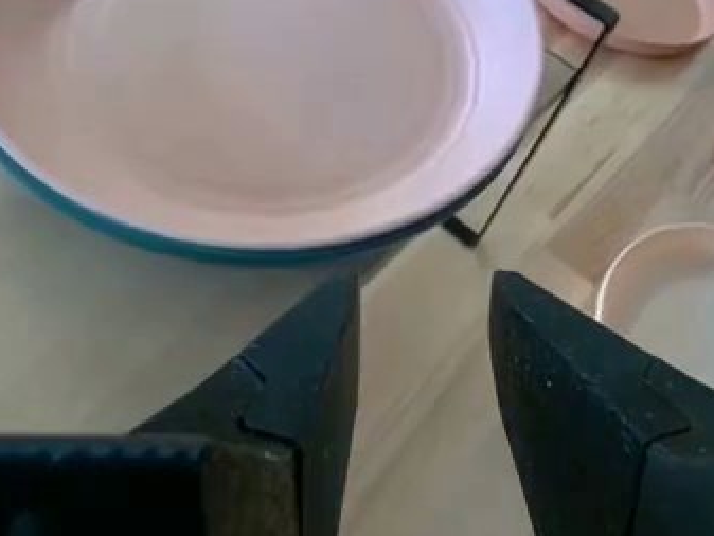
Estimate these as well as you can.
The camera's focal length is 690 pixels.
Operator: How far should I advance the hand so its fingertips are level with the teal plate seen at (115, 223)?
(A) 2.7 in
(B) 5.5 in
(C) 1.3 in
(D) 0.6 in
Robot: A
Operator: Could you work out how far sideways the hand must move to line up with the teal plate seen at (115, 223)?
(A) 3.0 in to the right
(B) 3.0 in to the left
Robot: B
